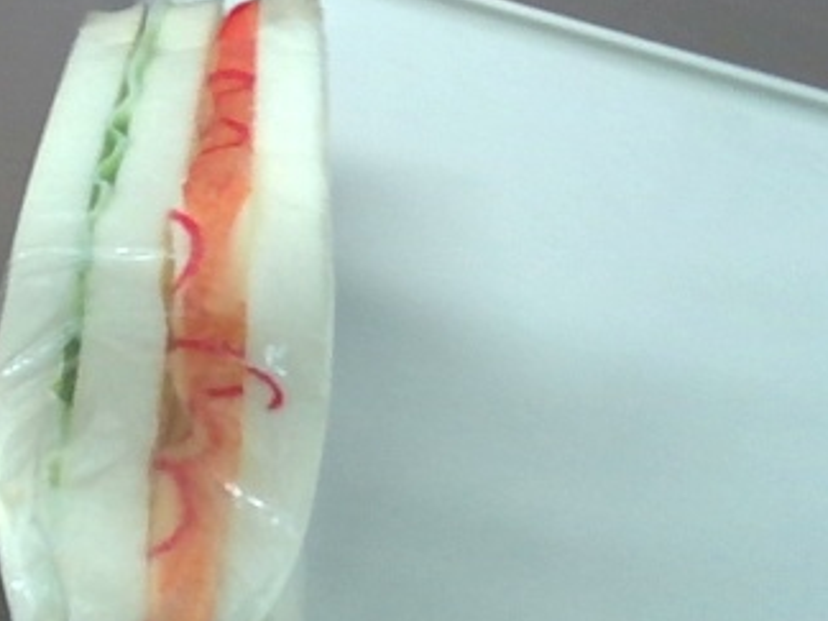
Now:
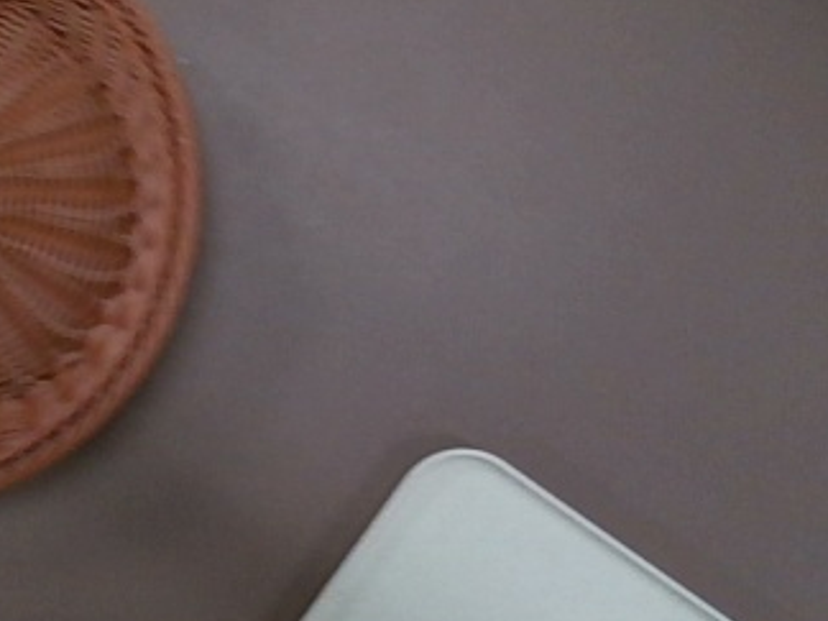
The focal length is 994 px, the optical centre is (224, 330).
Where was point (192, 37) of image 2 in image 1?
out of view
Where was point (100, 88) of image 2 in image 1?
out of view
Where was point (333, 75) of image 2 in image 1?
out of view
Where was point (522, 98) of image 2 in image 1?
out of view
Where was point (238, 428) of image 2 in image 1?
out of view
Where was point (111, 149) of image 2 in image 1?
out of view
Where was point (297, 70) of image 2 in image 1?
out of view
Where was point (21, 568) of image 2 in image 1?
out of view
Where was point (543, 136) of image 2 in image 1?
out of view
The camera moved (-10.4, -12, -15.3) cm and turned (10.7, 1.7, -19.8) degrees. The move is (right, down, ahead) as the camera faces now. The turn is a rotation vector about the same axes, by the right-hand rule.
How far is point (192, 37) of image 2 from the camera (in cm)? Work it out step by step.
In image 1: out of view, so can't triangulate
Estimated depth ~ 50.3 cm
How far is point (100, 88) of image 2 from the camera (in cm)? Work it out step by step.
In image 1: out of view, so can't triangulate
Estimated depth ~ 49.3 cm
